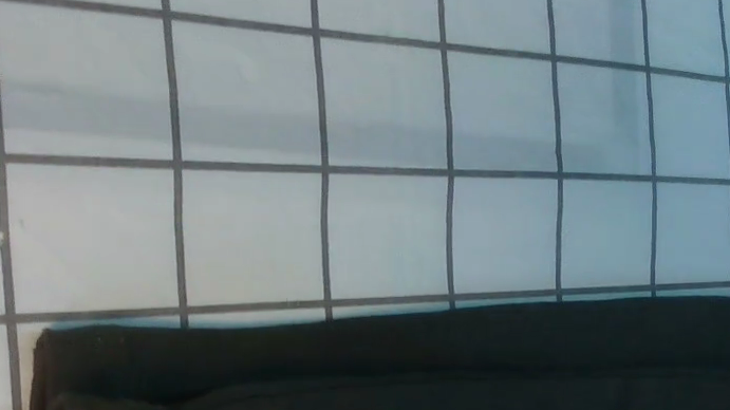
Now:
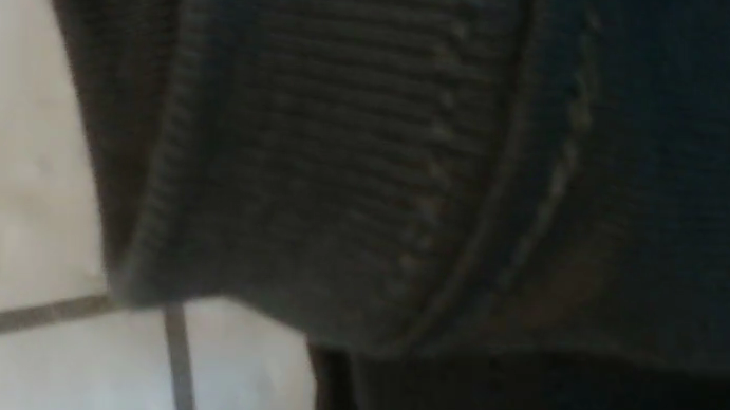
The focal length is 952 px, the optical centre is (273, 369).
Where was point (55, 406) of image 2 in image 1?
out of view
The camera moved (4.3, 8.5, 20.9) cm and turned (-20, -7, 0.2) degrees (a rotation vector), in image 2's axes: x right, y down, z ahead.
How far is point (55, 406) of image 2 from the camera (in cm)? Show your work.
In image 1: out of view, so can't triangulate
Estimated depth ≈ 10.1 cm
